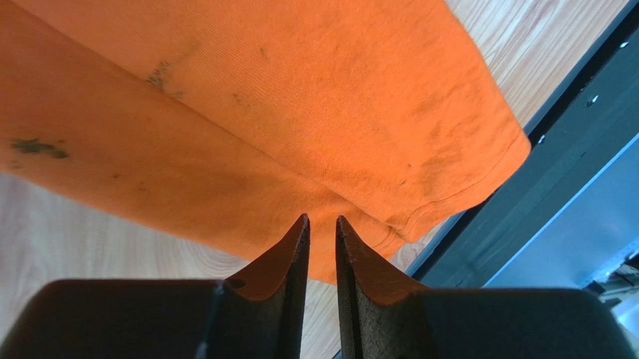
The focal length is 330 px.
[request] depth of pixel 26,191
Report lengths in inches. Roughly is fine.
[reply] 5
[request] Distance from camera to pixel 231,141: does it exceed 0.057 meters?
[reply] Yes.
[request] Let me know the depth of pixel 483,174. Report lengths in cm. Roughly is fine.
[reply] 21
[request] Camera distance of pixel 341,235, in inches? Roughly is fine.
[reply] 5
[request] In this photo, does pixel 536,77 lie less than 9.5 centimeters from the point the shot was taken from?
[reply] No.
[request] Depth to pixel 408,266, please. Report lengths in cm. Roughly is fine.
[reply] 29
